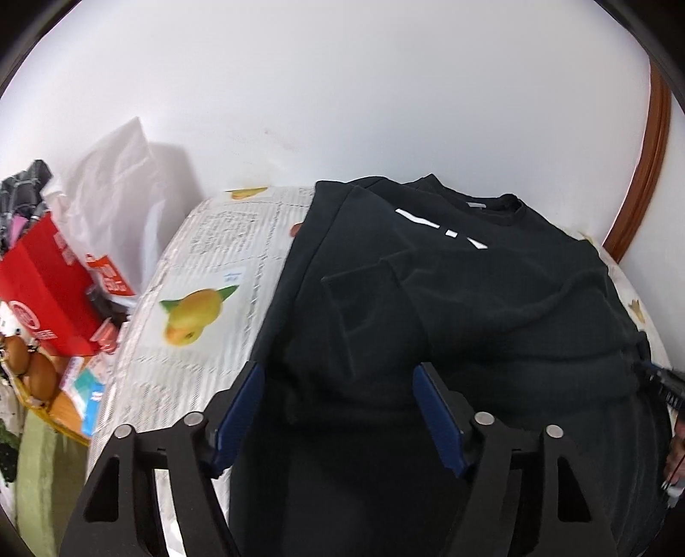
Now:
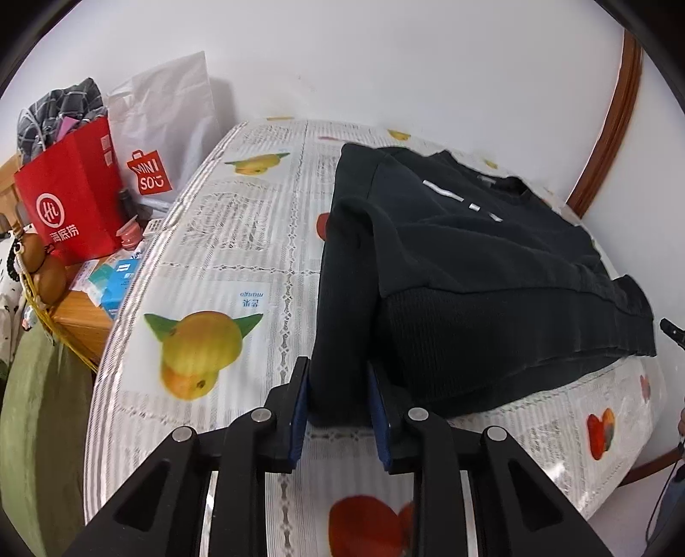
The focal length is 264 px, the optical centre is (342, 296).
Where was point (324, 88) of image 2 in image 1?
[301, 142]
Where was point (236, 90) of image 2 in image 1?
[193, 156]
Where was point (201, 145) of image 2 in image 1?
[157, 238]
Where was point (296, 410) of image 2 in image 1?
on the gripper
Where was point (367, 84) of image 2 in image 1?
[359, 130]
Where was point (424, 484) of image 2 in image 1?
on the gripper
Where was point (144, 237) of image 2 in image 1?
[120, 343]
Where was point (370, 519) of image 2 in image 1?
out of view
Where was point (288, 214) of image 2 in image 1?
hidden
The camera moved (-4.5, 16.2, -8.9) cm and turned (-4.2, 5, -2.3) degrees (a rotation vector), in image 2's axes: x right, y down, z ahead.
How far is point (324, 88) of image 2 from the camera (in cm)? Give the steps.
Match in image 1: (301, 142)
Lens distortion: too large to triangulate
Estimated depth ≈ 40.9 cm
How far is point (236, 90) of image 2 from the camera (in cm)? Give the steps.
Match in image 1: (193, 156)
Lens distortion: too large to triangulate
Estimated depth ≈ 38.5 cm
